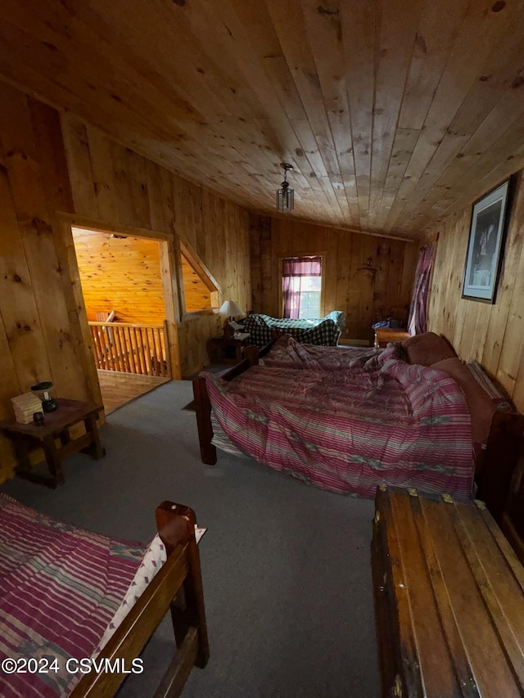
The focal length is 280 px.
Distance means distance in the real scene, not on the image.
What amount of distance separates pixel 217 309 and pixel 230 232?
1.45m

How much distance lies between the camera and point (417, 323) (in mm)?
3982

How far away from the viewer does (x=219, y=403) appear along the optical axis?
1.96 meters

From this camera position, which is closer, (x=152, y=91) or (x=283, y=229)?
(x=152, y=91)

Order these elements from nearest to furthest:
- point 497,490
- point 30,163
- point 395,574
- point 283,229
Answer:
point 395,574, point 497,490, point 30,163, point 283,229

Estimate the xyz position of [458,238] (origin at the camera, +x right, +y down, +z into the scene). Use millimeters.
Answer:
(1842, -1038, 2662)

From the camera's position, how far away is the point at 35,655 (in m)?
0.79

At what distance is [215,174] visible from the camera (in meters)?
3.23

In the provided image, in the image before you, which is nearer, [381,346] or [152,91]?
[152,91]

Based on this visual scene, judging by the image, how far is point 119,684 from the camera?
2.08ft

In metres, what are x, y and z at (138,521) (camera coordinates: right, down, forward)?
(-0.73, 1.02, 1.67)

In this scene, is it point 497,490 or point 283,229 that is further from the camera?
point 283,229

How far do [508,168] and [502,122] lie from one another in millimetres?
603

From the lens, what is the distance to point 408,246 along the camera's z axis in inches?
203

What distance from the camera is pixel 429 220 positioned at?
327 centimetres

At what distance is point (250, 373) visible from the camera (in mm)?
2566

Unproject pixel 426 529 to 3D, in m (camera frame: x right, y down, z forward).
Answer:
(0.64, 0.70, 1.10)

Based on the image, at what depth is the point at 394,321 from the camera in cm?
497

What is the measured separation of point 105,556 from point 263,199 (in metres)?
4.21

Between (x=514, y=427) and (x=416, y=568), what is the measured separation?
85 cm

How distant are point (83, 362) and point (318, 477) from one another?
2.23 metres

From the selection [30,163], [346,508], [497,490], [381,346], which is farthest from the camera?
[381,346]

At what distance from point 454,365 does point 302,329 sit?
275 centimetres
